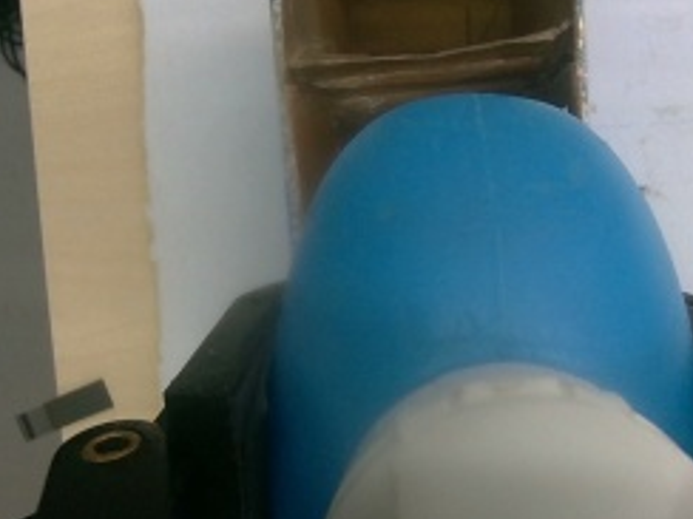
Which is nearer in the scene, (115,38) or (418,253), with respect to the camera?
(418,253)

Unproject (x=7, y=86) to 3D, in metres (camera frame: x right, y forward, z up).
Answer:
(-0.594, 1.159, 0.304)

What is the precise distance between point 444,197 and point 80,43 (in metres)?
0.417

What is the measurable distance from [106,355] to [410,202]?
1.284 feet

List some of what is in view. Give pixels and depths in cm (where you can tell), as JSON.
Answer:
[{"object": "pale cap", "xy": [529, 511]}, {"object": "blue bottle", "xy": [481, 285], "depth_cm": 7.5}]

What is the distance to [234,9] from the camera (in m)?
0.402

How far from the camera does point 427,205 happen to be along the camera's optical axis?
0.083 m

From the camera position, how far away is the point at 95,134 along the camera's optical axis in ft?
1.406

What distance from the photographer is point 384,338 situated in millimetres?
75

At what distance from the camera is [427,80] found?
0.831 ft

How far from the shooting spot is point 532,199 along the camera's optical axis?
0.082 meters

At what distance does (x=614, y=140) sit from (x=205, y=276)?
10.58 inches

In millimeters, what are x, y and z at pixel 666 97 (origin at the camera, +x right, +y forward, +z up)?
(193, 358, 98)

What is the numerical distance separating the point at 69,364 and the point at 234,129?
19.7cm

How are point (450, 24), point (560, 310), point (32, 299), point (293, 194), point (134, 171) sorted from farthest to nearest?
1. point (32, 299)
2. point (134, 171)
3. point (450, 24)
4. point (293, 194)
5. point (560, 310)

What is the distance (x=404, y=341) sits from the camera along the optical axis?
0.242ft

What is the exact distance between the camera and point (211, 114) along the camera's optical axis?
1.329ft
